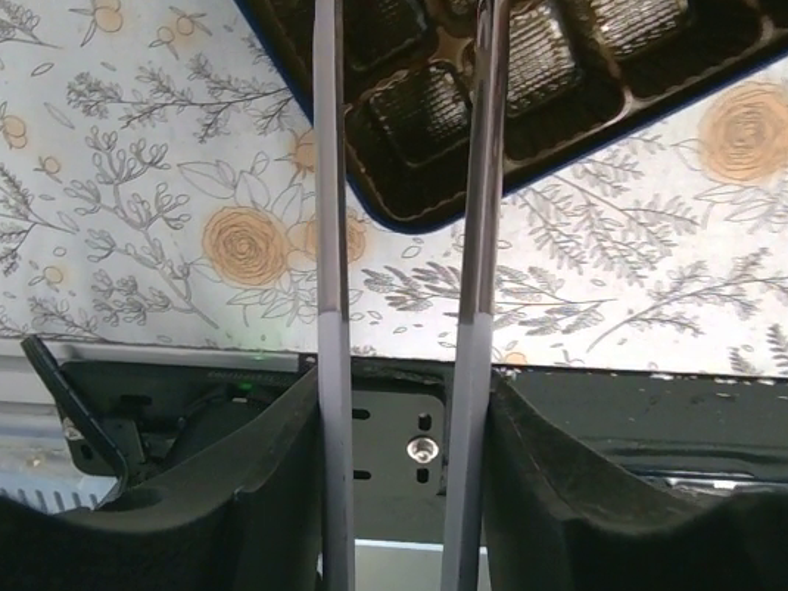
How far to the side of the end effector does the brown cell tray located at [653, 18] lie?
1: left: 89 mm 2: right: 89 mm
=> 2: right: 89 mm
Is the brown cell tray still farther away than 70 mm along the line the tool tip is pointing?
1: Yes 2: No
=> 1: Yes
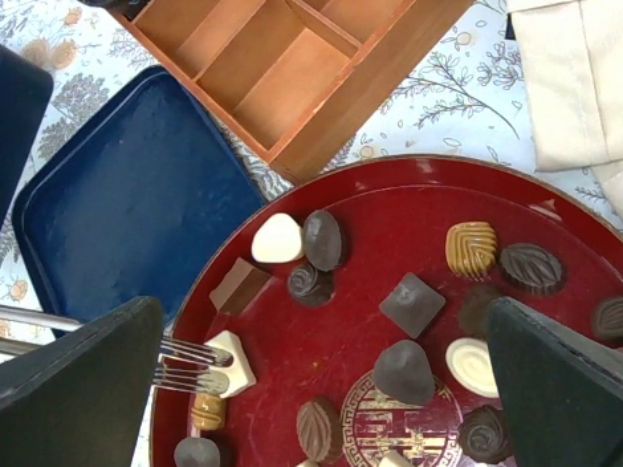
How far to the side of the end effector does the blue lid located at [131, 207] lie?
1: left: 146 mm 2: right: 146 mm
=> 1: left: 146 mm
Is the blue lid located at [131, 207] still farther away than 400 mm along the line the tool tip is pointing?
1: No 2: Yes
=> 1: No
